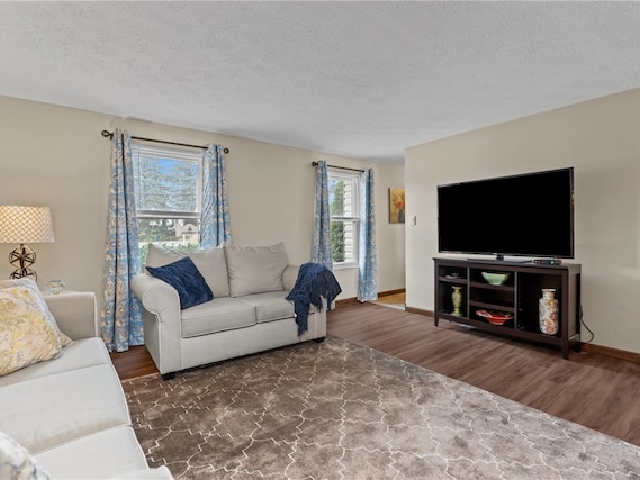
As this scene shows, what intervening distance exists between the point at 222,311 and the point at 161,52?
1.92 m

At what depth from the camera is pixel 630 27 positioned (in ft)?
6.44

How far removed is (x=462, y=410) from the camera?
2090mm

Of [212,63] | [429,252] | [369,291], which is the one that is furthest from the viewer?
[369,291]

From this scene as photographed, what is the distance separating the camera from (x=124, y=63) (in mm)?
2435

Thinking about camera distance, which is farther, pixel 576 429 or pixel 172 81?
pixel 172 81

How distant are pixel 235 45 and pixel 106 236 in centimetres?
229

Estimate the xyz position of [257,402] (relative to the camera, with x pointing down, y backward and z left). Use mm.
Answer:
(1057, -2252, 406)

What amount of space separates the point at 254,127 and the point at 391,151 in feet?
6.73

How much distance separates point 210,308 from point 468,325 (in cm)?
270

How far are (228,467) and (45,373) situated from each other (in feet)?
3.04

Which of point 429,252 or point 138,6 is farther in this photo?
point 429,252

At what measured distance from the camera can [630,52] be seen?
2228 millimetres

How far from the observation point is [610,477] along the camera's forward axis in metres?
1.50

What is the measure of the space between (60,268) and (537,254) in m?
4.37

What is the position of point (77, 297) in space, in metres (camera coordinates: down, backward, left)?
(0.36, -2.19, 1.50)

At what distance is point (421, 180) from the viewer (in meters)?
4.56

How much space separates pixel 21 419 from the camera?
1.20m

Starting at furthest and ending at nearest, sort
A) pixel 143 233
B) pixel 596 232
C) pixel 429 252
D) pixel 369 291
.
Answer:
pixel 369 291 → pixel 429 252 → pixel 143 233 → pixel 596 232

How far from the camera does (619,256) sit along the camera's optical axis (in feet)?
9.44

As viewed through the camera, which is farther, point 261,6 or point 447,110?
point 447,110

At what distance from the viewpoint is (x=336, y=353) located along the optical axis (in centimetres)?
312

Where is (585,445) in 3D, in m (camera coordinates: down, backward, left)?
(1.05, -1.71, -1.35)
